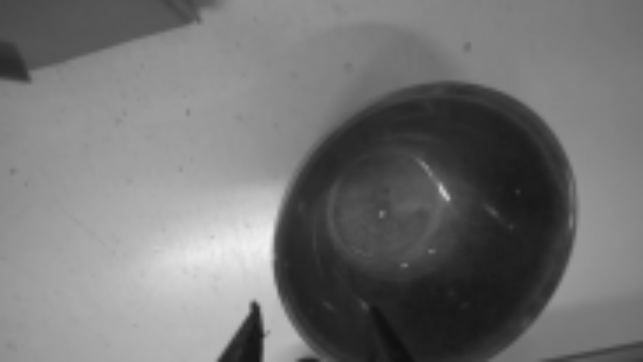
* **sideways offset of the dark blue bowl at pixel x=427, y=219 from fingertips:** 3.2 inches to the right
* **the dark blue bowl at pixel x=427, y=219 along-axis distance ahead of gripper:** 3.3 inches
